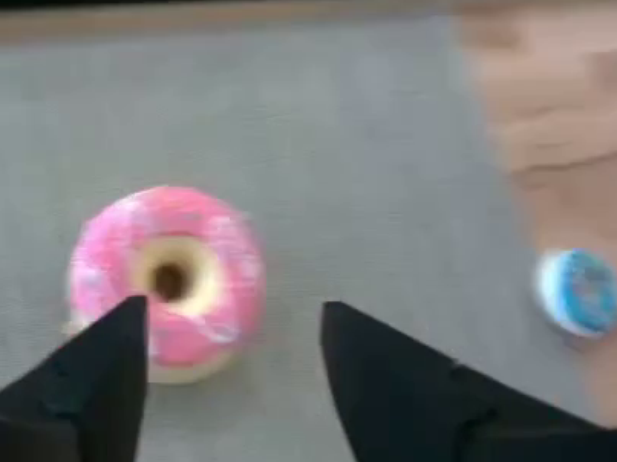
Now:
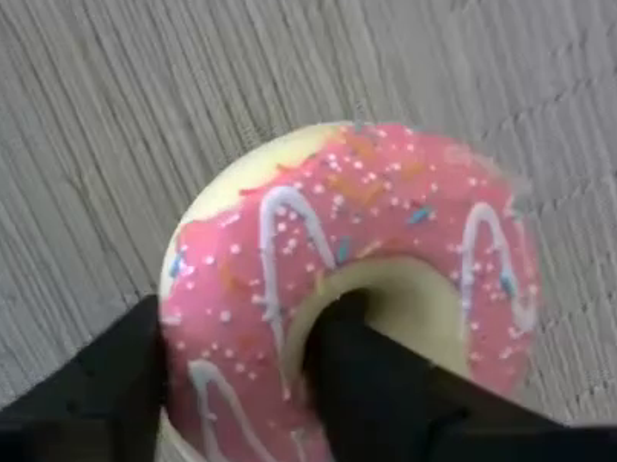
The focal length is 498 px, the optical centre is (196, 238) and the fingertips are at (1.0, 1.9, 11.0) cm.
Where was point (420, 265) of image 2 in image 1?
[194, 239]
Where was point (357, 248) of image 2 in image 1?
[165, 229]
